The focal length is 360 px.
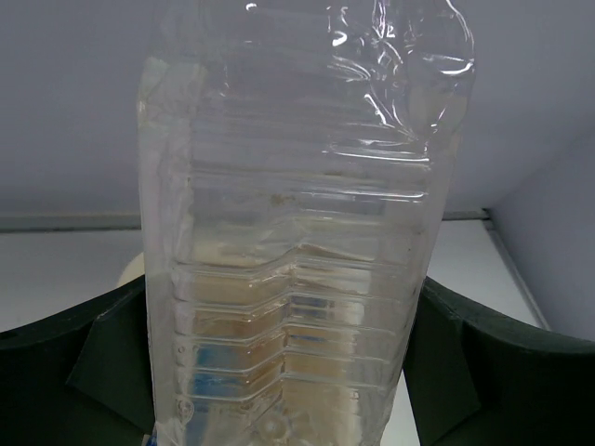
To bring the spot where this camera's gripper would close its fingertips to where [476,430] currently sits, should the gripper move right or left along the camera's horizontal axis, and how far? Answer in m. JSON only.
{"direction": "right", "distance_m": 0.044}

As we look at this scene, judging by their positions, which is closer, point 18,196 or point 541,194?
point 18,196

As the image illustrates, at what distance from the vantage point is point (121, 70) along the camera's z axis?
0.408 m

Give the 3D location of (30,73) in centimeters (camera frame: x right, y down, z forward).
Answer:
(-29.1, -16.6, 38.8)

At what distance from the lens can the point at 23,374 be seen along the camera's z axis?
6.3cm

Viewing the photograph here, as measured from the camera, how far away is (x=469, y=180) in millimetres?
789

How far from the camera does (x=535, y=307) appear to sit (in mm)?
797

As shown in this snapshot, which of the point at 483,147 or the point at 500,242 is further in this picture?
the point at 500,242

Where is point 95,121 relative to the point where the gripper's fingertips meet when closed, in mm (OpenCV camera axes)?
(-254, -152, 307)

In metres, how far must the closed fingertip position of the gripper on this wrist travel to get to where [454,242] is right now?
0.765

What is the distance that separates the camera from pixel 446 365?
0.296ft

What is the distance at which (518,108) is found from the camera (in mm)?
619

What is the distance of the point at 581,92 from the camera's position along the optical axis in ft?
2.040

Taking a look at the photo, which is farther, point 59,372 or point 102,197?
point 102,197

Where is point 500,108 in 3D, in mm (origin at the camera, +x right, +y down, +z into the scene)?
(339, -203, 609)

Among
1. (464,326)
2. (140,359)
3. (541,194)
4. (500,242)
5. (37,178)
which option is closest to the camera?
(464,326)

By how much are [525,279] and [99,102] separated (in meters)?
0.913

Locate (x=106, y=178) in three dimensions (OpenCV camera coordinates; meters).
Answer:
(-0.291, -0.074, 0.543)

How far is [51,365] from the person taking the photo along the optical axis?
0.069m

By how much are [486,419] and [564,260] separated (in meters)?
0.870

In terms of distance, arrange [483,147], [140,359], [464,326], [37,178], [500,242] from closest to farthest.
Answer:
1. [464,326]
2. [140,359]
3. [37,178]
4. [483,147]
5. [500,242]

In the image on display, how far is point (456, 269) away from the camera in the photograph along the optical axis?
783 millimetres

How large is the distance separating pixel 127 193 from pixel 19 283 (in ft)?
0.635

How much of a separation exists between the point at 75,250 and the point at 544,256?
0.929 meters

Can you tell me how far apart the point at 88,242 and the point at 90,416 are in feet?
1.854

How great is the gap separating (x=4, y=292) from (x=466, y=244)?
863mm

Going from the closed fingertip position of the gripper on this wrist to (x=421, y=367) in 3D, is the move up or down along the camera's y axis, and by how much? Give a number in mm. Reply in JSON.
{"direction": "down", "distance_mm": 26}
